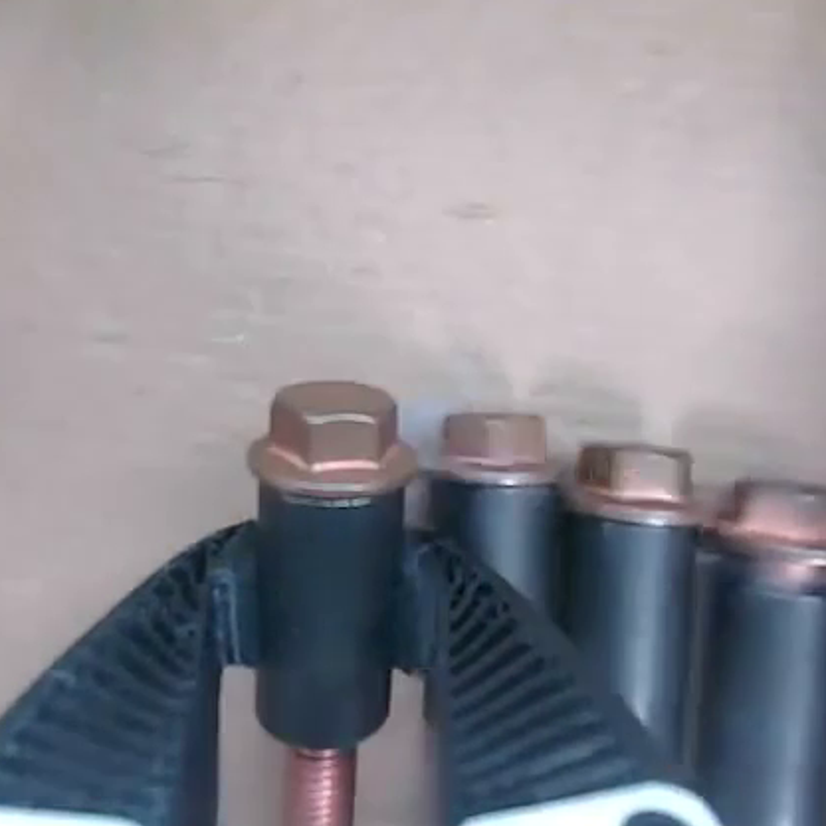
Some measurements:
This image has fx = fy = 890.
Query: Tell me the width of the black cylindrical sleeve seen at (323, 545) in the real world. Answer in cm.
Result: The black cylindrical sleeve seen at (323, 545) is approximately 1.7 cm in width.
Query: From this vantage point, how far off is the black cylindrical sleeve seen at (323, 545)? Answer in cm.
Result: The black cylindrical sleeve seen at (323, 545) has a depth from the camera of 11.0 cm.
